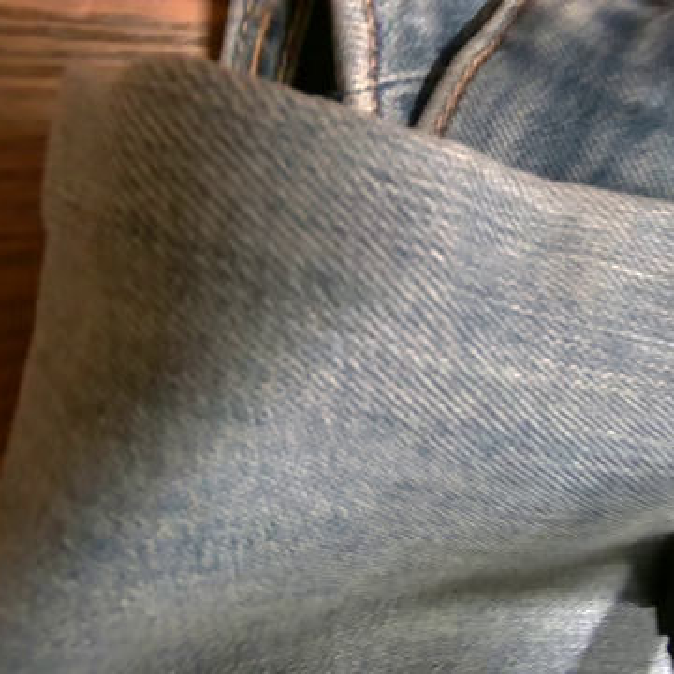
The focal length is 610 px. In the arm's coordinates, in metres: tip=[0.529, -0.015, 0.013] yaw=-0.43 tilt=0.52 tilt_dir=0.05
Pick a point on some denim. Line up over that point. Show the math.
Denim: at (420, 371)
Going straight down, the gripper lands at: (393, 554)
Offset right in the picture ≈ -0.003 m
Offset up in the picture ≈ 0.033 m
Picture right, in the arm's axes = (cos(yaw), sin(yaw)) = (cos(-0.43), sin(-0.43)) = (0.909, -0.417)
Picture up, in the arm's axes = (-sin(yaw), cos(yaw)) = (0.417, 0.909)
Move = offset right · picture right + offset up · picture up = -0.003 · (0.909, -0.417) + 0.033 · (0.417, 0.909) = (0.011, 0.031) m
Target = tip + move = (0.529, -0.015) + (0.011, 0.031) = (0.540, 0.016) m
Length of the move = √(0.011² + 0.031²) = 0.033 m
Lined up before moving (within 0.02 m)? 0.033 ≥ 0.02, so no
